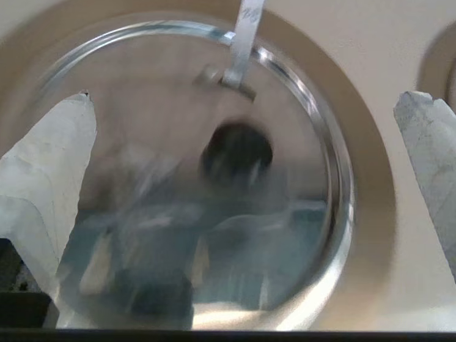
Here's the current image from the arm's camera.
Query: I'm wondering whether the knob is less wide than 110 millimetres.
(A) No
(B) Yes
Result: B
Query: From this vantage point, how far off is the knob?
(A) 287 millimetres
(B) 204 millimetres
(C) 144 millimetres
Result: A
